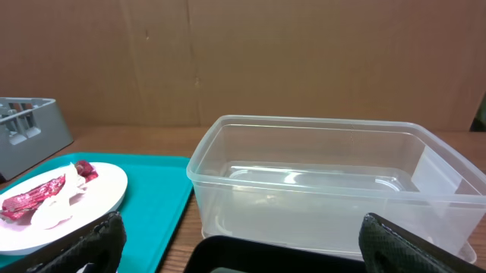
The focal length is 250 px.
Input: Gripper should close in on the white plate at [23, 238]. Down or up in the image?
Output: Down.
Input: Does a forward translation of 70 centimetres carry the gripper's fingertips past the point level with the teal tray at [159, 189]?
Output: Yes.
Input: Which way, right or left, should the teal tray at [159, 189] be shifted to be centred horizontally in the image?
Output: Right.
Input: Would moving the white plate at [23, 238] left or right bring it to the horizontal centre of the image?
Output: Right.
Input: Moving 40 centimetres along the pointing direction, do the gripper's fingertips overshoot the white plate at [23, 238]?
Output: Yes.
